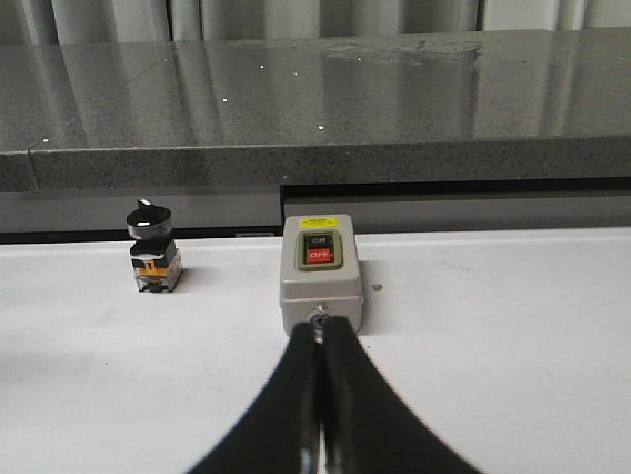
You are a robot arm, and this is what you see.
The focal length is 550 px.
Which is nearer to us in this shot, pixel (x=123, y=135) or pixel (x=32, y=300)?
Pixel (x=32, y=300), by the look of it.

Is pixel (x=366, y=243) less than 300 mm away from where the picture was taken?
No

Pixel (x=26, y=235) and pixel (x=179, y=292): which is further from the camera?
pixel (x=26, y=235)

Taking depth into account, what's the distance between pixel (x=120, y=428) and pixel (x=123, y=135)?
Looks like 297 mm.

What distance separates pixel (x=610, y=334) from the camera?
Close to 395 mm.

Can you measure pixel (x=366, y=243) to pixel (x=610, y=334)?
roughly 215 mm

